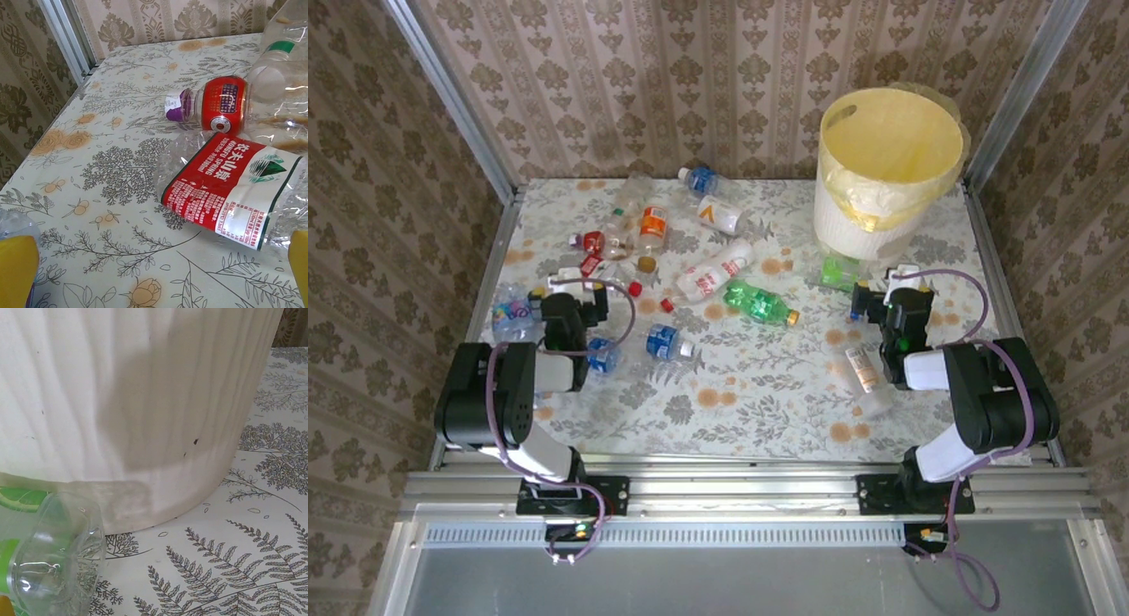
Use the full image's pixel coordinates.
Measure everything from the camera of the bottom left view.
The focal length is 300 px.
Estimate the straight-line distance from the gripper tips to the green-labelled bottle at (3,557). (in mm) 74 mm
